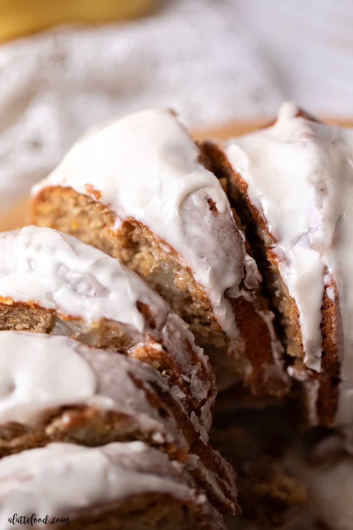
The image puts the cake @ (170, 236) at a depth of 8 in.
